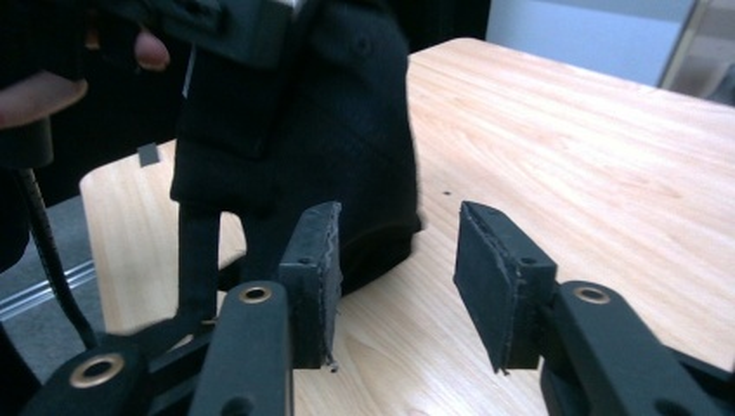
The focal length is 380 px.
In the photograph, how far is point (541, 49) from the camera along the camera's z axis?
139.2 centimetres

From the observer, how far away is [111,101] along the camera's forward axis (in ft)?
3.666

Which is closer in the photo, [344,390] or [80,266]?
[344,390]

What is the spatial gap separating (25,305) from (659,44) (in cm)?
202.1

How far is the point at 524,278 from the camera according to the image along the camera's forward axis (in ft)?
0.200

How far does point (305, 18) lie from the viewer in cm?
13.5

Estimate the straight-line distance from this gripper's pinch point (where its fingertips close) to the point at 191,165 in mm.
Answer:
99

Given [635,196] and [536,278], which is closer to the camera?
[536,278]

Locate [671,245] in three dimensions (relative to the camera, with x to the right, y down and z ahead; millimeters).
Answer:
(216, 27, 265)

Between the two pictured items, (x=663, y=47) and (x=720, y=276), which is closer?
(x=720, y=276)

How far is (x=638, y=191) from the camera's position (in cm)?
31.0

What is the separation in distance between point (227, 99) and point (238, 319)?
0.363 ft

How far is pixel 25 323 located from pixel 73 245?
0.331 metres

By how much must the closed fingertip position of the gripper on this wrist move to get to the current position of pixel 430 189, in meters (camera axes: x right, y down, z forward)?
(0.048, -0.022, 0.224)

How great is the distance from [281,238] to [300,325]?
0.342ft

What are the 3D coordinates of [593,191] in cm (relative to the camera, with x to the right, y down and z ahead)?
(19.1, -1.4, 31.5)

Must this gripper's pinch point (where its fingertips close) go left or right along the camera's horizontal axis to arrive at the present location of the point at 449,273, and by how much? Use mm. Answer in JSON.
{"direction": "right", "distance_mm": 49}

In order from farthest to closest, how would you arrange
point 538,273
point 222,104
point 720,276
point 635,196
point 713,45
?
point 713,45 → point 635,196 → point 720,276 → point 222,104 → point 538,273

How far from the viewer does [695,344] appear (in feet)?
0.689

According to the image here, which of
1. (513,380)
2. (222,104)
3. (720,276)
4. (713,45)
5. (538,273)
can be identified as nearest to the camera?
(538,273)

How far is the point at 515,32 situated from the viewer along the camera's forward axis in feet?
4.674

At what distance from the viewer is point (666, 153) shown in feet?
1.133

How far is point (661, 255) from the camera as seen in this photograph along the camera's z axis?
0.849 ft

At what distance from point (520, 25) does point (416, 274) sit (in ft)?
4.747

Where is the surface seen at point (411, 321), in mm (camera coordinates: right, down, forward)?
(28, 72, 237)

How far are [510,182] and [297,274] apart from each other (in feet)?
0.968

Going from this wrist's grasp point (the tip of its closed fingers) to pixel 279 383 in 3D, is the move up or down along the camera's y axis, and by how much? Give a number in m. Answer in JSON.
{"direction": "down", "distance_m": 0.018}
